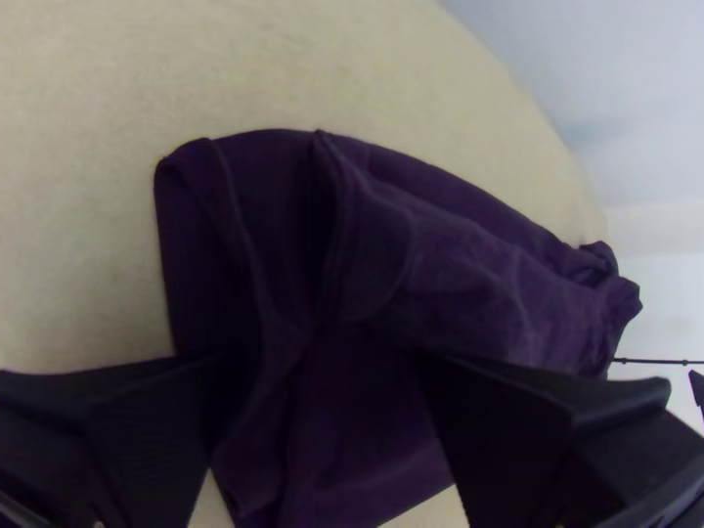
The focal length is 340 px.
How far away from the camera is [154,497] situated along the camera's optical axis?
0.05 meters

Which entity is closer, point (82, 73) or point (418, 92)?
point (82, 73)

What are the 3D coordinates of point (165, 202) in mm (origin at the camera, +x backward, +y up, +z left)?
(-93, 20, 58)

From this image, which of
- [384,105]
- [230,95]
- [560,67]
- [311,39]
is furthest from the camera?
[560,67]

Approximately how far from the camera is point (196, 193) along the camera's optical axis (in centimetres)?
9.6

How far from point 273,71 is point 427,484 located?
0.689ft

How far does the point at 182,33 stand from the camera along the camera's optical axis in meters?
0.10

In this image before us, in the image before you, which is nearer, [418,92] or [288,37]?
[288,37]

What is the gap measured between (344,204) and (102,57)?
4.25 inches

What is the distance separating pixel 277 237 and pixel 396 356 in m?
0.06

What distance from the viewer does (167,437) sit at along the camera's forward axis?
62mm

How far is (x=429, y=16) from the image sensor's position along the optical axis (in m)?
0.21

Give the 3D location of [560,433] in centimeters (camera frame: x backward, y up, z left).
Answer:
(-4.8, -3.1, -3.9)

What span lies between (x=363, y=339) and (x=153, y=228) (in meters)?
0.08

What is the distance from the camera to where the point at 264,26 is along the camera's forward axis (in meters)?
0.12

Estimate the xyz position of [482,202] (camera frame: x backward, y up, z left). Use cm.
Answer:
(-19.2, 3.7, -7.9)

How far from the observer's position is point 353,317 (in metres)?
0.12

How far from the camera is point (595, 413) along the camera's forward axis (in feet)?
0.14

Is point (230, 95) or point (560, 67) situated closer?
point (230, 95)

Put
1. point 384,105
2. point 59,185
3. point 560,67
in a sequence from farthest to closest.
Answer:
point 560,67 > point 384,105 > point 59,185

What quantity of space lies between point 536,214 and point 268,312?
0.29 m

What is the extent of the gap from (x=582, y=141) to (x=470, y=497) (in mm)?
781

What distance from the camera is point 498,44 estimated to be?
15.26 inches
